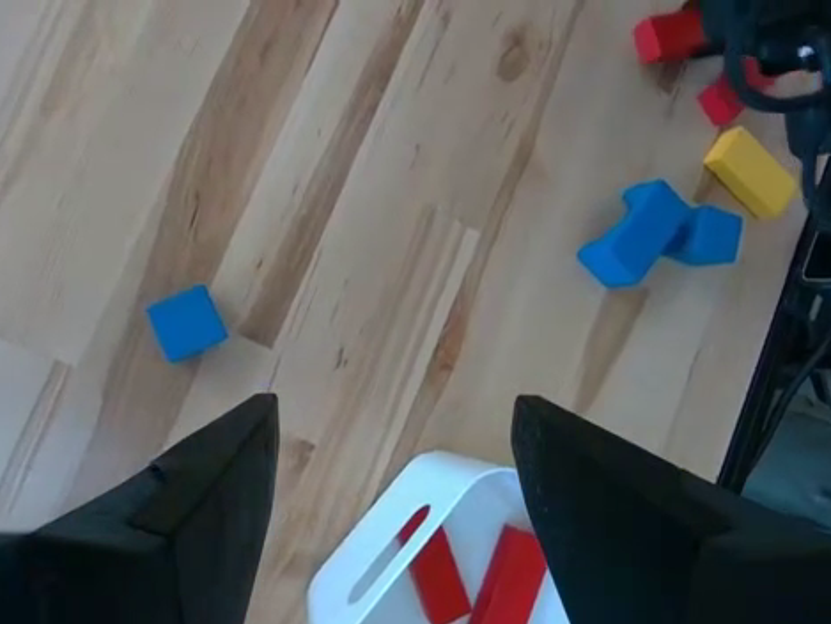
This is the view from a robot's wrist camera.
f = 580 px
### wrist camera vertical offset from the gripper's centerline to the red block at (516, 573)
20.1cm down.

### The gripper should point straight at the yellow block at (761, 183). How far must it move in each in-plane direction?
26.7cm right / 1.4cm up.

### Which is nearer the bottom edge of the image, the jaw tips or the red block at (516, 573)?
The red block at (516, 573).

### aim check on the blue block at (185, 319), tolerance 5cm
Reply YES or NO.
NO.

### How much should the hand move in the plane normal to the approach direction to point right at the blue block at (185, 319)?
9.4cm left / 4.0cm down.

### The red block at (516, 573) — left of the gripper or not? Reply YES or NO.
NO.

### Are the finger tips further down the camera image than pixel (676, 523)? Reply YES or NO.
NO.

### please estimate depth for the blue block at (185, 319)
About 28.7cm.

